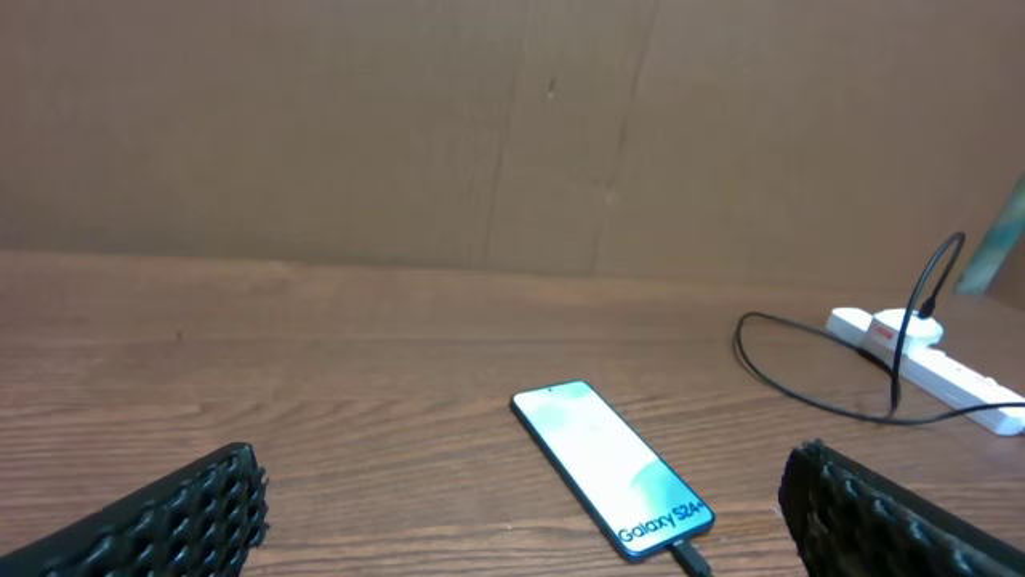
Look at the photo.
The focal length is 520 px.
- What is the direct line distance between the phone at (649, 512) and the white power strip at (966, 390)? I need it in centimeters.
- 41.2 cm
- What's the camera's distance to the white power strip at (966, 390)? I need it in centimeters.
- 51.6 cm
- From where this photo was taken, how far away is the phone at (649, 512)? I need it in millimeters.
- 332 mm
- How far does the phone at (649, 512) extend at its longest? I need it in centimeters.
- 15.3 cm
